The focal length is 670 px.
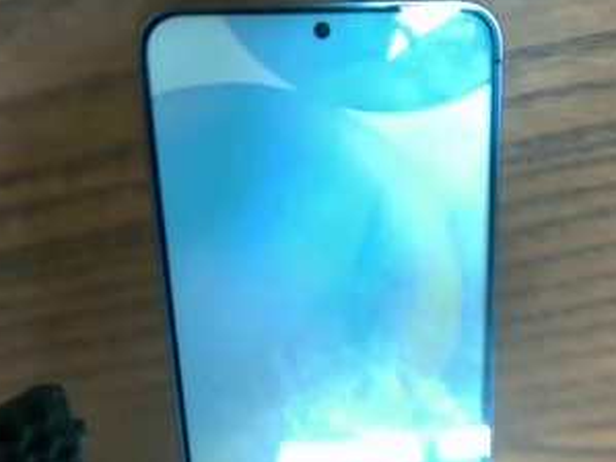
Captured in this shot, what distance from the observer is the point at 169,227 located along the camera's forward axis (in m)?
0.148

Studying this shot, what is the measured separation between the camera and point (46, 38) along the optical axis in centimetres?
14.6

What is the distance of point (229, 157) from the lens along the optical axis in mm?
142

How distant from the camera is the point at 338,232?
0.481ft

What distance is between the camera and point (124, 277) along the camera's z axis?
16.3 centimetres

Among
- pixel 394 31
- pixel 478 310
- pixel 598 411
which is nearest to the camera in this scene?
pixel 394 31

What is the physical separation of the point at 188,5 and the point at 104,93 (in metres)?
0.027

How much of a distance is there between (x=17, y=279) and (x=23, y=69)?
4.8cm

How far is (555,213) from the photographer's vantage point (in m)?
0.157

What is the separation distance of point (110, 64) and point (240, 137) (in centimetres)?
3.3

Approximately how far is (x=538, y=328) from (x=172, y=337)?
0.089 meters

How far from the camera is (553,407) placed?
173 mm

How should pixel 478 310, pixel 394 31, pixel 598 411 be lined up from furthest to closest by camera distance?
pixel 598 411 → pixel 478 310 → pixel 394 31

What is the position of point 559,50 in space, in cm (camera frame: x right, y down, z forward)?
(5.7, -4.1, 14.4)

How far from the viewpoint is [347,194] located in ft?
0.473

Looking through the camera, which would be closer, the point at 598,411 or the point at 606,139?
the point at 606,139

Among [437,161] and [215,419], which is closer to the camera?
[437,161]

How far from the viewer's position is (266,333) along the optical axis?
0.155m

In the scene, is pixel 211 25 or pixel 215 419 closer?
pixel 211 25

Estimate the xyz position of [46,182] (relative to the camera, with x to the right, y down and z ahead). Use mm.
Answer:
(-57, -11, 156)

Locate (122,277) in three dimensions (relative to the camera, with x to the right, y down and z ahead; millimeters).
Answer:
(-42, 10, 163)

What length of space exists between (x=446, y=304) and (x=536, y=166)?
0.039 m
